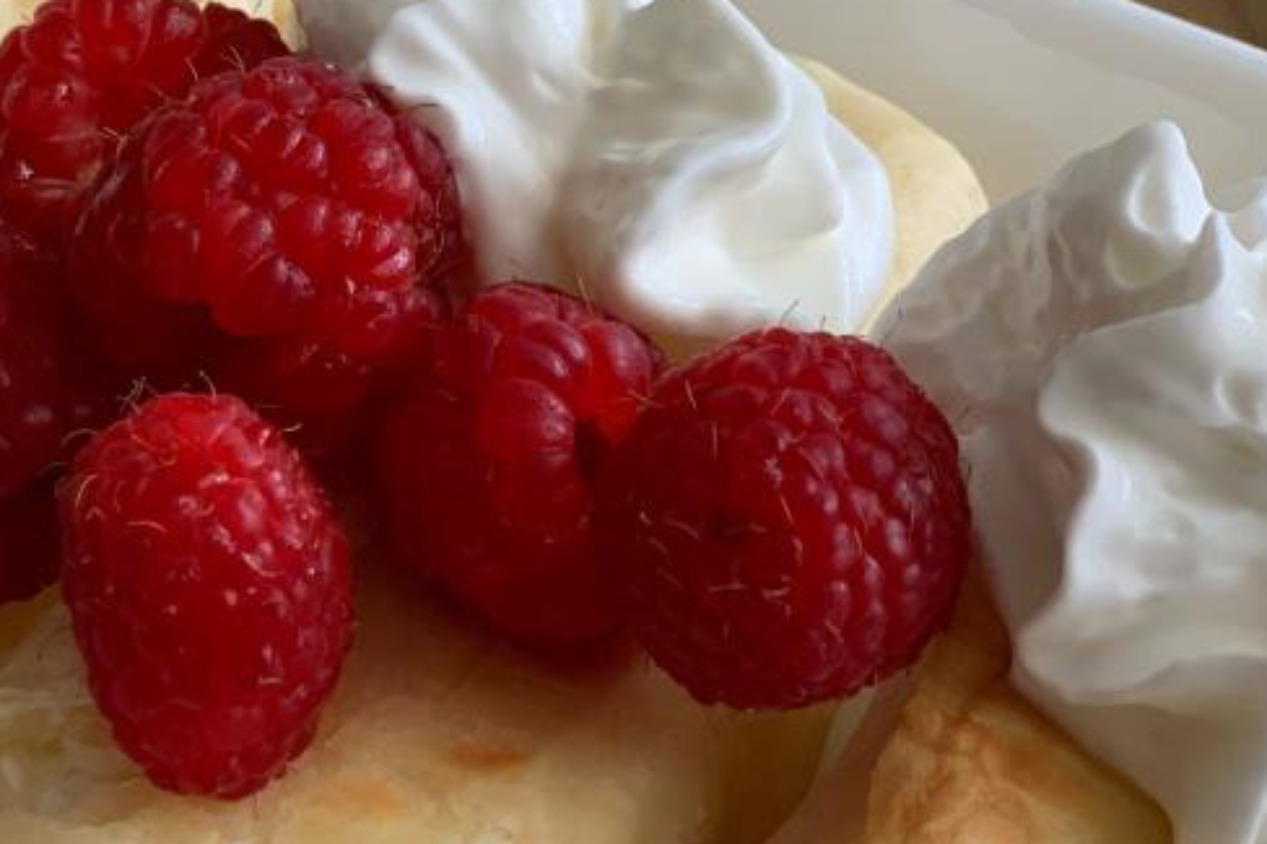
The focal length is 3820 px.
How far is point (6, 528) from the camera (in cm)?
25.8
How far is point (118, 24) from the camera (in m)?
0.269
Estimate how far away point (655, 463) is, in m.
0.240
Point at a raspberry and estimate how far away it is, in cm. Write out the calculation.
Location: (203, 593)
Edges: (172, 396), (234, 795)
Apparent size = √((234 - 172)² + (795 - 396)²) = 404 px
Real size ≈ 2.5 cm
Depth = focal length × real size / apparent size = 3820 × 2.5 / 404 = 23.6 cm
